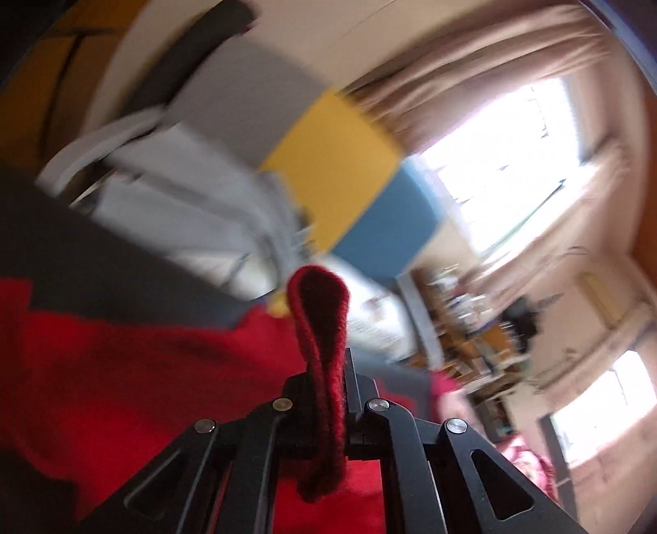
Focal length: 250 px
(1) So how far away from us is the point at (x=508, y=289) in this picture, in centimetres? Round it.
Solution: ~141 cm
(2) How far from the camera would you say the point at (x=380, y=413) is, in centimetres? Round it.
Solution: ~7 cm
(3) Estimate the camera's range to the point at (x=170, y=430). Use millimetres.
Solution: ~171 mm
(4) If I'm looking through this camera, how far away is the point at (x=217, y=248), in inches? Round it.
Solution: ~20 in
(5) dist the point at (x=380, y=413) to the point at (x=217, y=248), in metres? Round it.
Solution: ~0.51 m
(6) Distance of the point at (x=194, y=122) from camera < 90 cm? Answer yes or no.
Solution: yes
